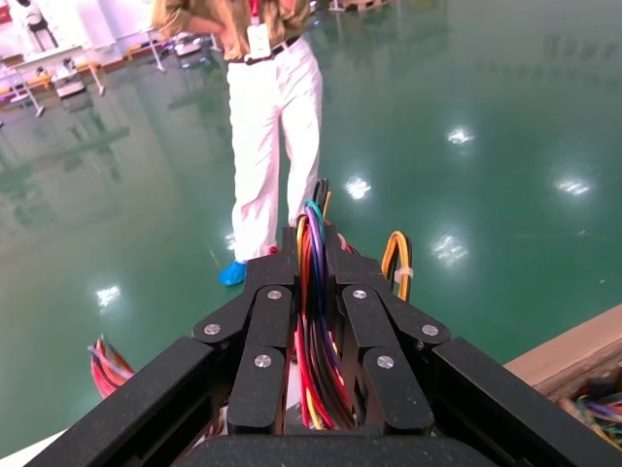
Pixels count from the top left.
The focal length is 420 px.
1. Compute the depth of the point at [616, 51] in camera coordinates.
The point at [616, 51] sits 3.22 metres from the camera.
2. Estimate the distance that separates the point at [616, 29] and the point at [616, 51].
From the point at [616, 29] to the point at [616, 51] it is 0.44 metres.
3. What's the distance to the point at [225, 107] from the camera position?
The point at [225, 107] sits 4.37 metres from the camera.
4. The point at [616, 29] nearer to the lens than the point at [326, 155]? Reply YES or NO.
NO
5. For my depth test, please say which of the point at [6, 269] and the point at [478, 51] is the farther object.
Between the point at [6, 269] and the point at [478, 51], the object deeper in the scene is the point at [478, 51].
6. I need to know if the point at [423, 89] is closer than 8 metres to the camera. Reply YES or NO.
YES
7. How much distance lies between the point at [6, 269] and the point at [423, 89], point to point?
The segment joining the point at [6, 269] and the point at [423, 89] has a length of 3.27 metres.
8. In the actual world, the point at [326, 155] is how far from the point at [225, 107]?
The straight-line distance between the point at [326, 155] and the point at [225, 107] is 1.93 metres.
